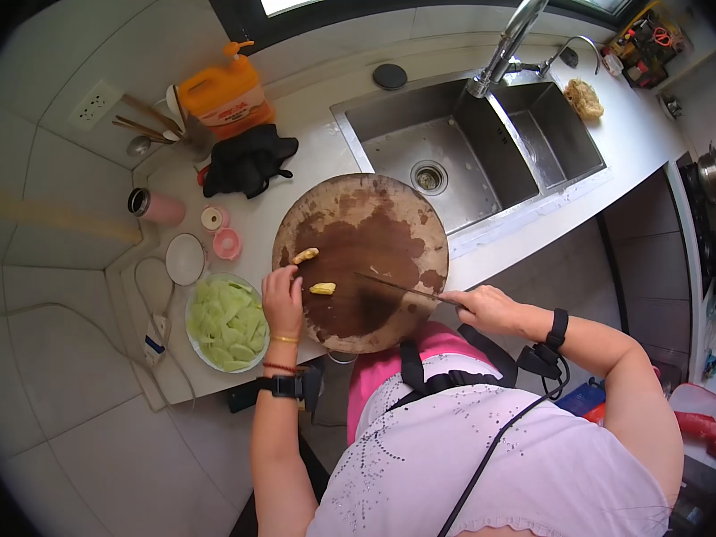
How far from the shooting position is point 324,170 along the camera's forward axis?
1.812 ft

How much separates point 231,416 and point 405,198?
858 mm

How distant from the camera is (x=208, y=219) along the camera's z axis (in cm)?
52.7

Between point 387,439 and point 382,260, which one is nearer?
point 387,439

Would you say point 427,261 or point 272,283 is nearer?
point 272,283

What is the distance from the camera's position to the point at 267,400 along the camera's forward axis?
365 mm

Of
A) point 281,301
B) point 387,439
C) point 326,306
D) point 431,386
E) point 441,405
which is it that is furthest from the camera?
point 326,306

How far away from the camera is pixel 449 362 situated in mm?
364

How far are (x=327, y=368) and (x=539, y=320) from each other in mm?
1118

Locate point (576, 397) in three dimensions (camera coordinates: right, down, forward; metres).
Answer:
(1.349, 0.811, 1.165)

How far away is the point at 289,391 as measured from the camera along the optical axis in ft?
1.264

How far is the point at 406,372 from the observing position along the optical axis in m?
0.352

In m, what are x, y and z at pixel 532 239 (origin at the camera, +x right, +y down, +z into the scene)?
(0.402, -0.064, 0.544)

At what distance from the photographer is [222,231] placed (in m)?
0.523

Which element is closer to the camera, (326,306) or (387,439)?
(387,439)

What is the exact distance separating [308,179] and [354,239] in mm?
170

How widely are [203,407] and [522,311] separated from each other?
0.861m

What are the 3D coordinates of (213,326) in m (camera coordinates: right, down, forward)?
(-0.285, 0.115, 0.481)

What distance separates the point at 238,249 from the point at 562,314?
59.5 cm

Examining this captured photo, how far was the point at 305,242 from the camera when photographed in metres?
0.515

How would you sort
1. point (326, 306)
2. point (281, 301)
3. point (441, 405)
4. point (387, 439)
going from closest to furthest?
point (387, 439)
point (441, 405)
point (281, 301)
point (326, 306)

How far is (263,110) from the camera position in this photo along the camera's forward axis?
488mm

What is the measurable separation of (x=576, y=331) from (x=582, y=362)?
5.0 cm
